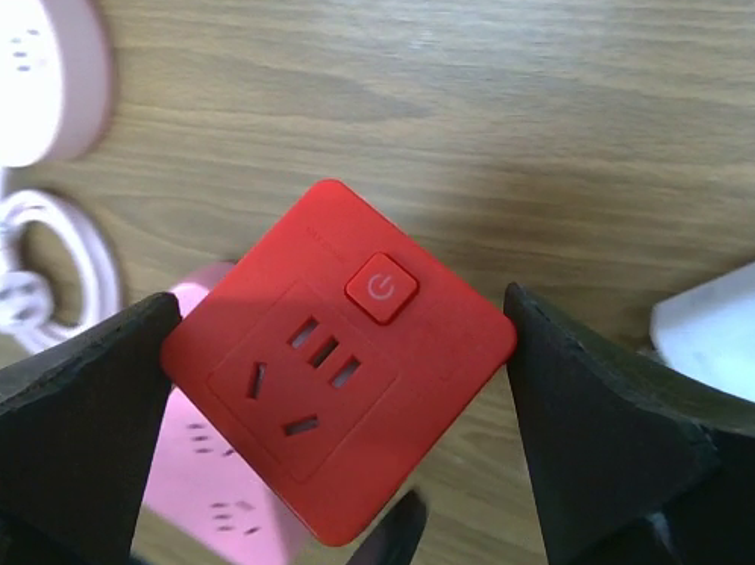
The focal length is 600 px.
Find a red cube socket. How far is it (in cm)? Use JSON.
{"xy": [334, 355], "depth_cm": 12.7}
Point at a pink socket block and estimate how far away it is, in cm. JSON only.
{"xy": [202, 488], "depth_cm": 28.0}
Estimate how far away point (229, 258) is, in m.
0.283
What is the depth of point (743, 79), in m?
0.168
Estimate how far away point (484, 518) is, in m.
0.250
